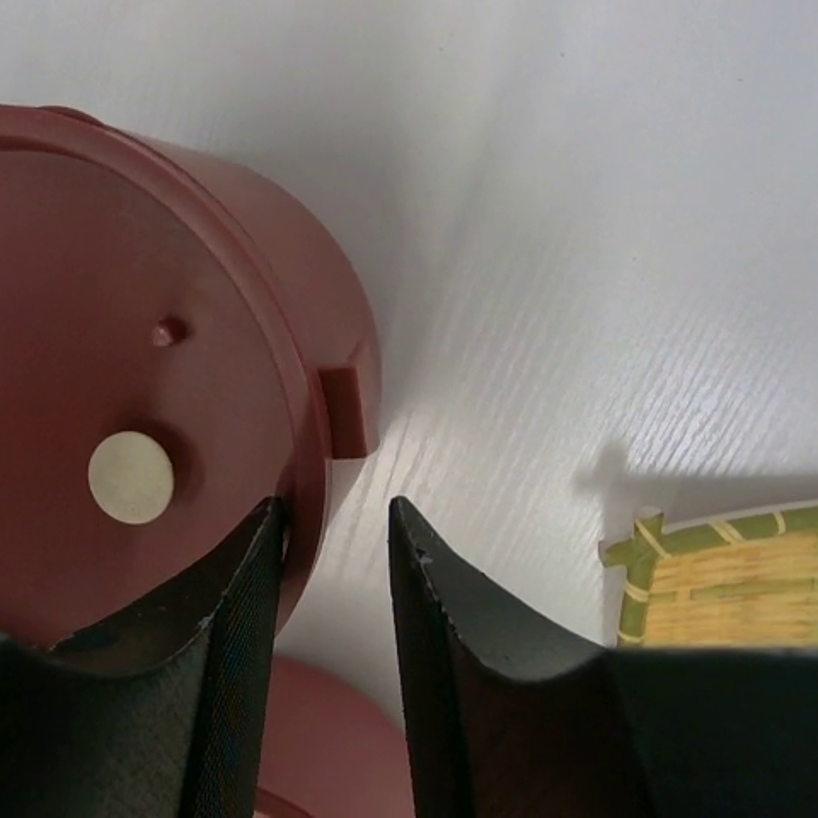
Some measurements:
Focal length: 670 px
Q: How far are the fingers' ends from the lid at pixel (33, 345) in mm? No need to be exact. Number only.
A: 80
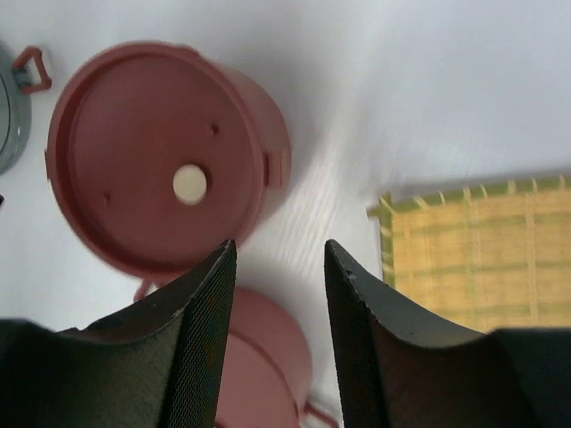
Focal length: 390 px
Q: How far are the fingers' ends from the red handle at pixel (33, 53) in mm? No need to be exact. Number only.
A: 317
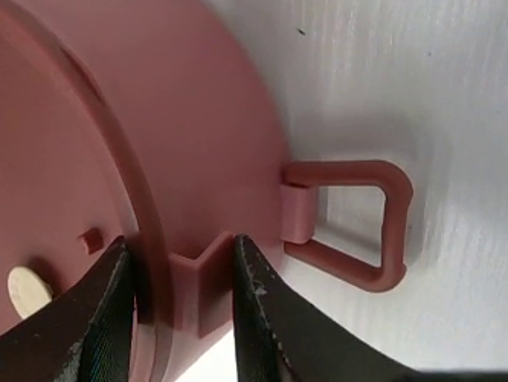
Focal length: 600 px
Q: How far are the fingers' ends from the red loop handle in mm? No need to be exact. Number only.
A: 54
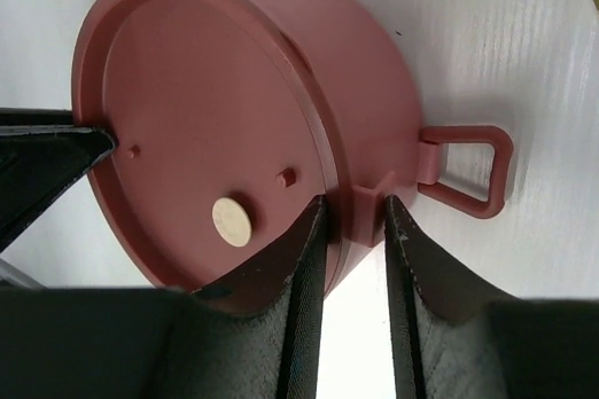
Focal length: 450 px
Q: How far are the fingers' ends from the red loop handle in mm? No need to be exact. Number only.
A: 62
